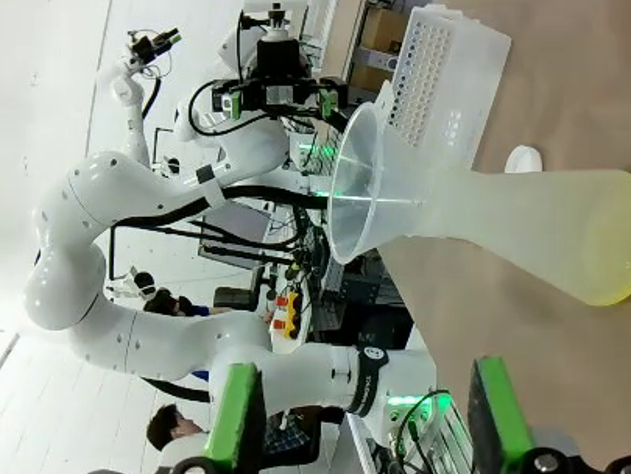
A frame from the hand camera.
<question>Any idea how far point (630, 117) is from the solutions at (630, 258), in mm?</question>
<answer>Around 129 mm, point to point.</answer>
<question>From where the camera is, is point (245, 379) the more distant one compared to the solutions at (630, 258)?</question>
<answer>nope</answer>
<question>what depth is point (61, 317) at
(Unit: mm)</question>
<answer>I'd say 767 mm.</answer>
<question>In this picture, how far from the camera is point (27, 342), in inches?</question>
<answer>135.5 in, roughly.</answer>
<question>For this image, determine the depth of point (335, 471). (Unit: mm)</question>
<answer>Depth: 1261 mm.</answer>
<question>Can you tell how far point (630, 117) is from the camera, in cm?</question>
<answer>About 39.8 cm from the camera.</answer>
